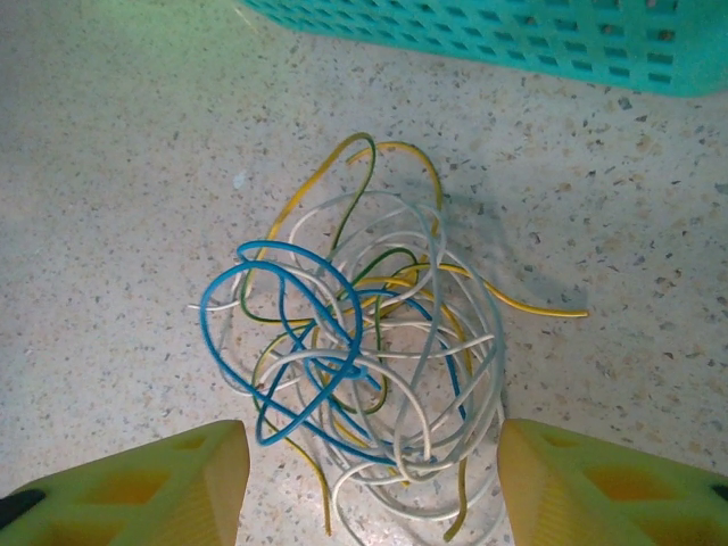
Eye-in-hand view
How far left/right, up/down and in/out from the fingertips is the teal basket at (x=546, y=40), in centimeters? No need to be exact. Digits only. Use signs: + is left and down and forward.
[-5, -8, 7]
